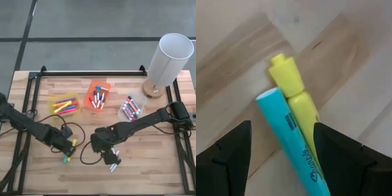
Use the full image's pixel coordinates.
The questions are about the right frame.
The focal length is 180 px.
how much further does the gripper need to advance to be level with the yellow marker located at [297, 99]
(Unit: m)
about 0.008 m
